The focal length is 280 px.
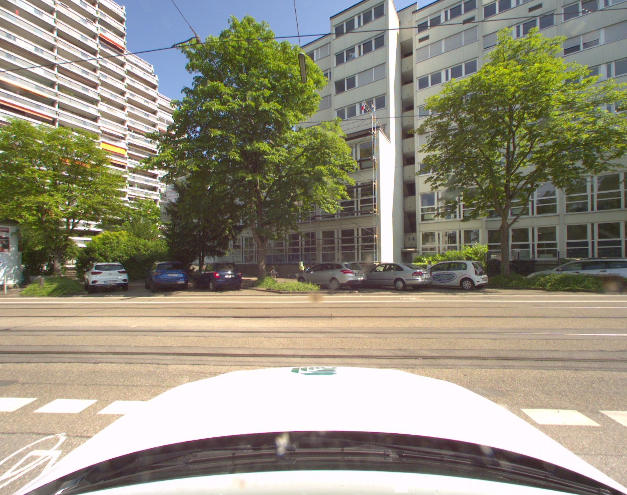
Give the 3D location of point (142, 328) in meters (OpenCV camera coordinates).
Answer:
(-3.86, 1.80, 6.17)

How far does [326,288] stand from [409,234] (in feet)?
57.3

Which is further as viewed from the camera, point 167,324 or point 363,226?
point 363,226

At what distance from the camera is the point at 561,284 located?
12819 mm

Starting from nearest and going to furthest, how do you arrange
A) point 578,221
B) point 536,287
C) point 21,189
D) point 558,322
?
1. point 558,322
2. point 536,287
3. point 21,189
4. point 578,221

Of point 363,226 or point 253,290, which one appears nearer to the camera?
point 253,290

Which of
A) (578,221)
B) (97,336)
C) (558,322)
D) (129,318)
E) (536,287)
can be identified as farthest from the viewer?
(578,221)

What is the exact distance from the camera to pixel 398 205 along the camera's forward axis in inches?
1082

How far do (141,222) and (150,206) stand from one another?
7.57 m

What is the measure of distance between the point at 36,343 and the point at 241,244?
24955 millimetres

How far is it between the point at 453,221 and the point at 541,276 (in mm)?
12764

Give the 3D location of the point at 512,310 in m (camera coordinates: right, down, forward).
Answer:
(5.43, 1.71, 7.64)

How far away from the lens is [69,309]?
9.27 metres

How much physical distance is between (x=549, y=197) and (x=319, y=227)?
19.4 meters

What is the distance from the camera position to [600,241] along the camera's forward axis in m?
22.2

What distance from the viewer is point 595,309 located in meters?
7.67

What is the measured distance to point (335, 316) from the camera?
7.12 meters

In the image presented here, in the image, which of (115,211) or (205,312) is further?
(115,211)

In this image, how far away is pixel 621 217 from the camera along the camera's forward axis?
71.1 feet

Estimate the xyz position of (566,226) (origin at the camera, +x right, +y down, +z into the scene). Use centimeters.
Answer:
(2064, -169, 2329)

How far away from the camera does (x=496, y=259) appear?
68.1 ft

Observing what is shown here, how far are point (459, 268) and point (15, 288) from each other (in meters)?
26.0

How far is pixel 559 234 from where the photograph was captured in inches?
924
